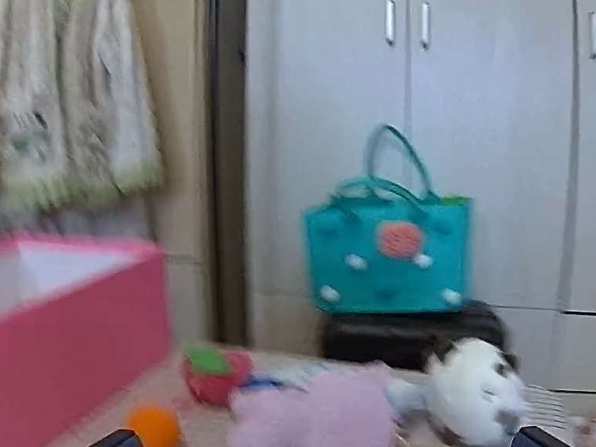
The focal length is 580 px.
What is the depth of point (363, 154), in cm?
114.2
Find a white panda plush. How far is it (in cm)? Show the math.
Location: (473, 398)
Edges: (426, 393), (524, 393)
Apparent size = 524 - 426 = 98 px
True size ≈ 6.7 cm
Distance = focal length × true size / apparent size = 580 × 6.7 / 98 = 39.7 cm
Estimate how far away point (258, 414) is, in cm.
33.8
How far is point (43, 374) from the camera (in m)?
0.365
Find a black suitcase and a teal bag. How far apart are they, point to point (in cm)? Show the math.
Black suitcase: pixel (400, 342), depth ≈ 100.1 cm
Teal bag: pixel (387, 247), depth ≈ 98.5 cm
Gap in the image plane ≈ 16.5 cm
Depth gap = 100.1 - 98.5 = 1.6 cm
Distance = √(gap in the image plane² + depth gap²) = √(16.5² + 1.6²) = 16.6 cm
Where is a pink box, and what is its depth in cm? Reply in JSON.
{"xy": [11, 339], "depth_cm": 33.1}
